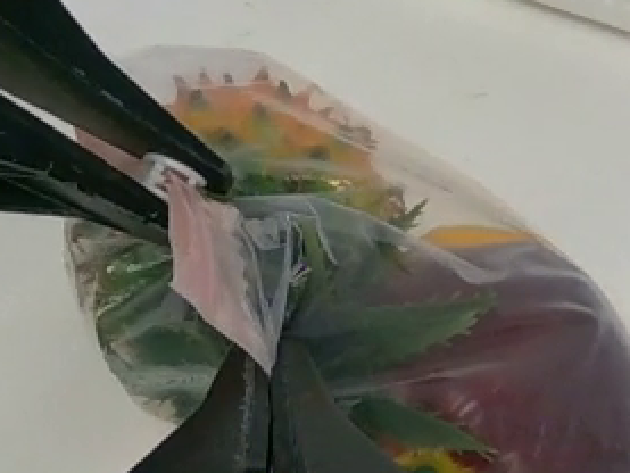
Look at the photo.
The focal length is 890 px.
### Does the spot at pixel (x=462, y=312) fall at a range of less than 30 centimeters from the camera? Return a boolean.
True

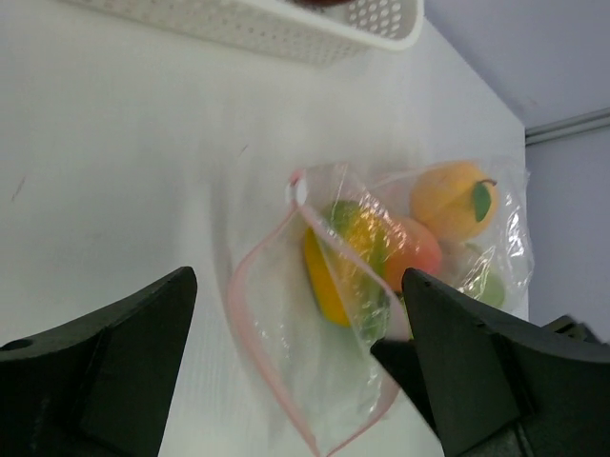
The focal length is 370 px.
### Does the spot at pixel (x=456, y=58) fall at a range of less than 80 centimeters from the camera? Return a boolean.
True

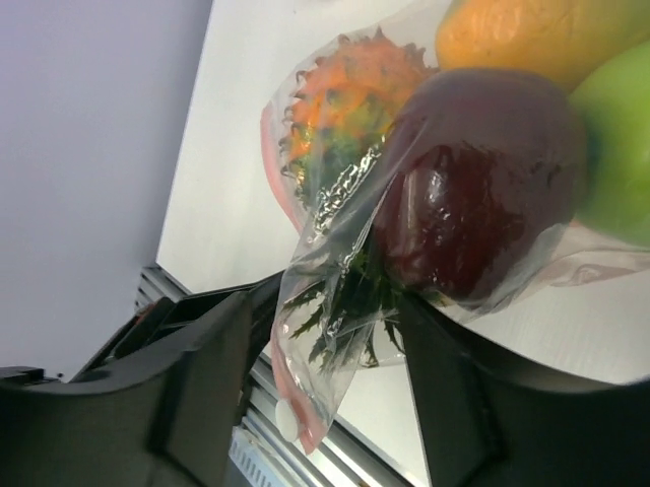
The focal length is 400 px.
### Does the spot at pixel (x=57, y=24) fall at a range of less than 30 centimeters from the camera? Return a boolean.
False

